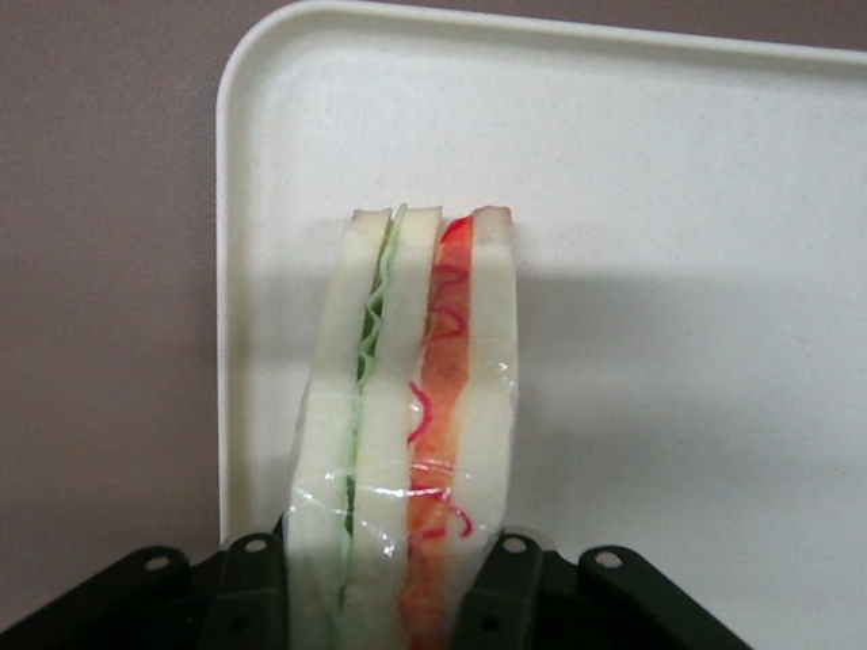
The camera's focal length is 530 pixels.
[request] To center the sandwich at (413, 420) on the gripper's axis, what sideways and vertical motion is required in millimetres? Number only. Use signs: + is right and down.
[reply] 7, -39
[request] Depth estimate for the sandwich at (413, 420), please. Measure in millimetres. Number only.
[reply] 120
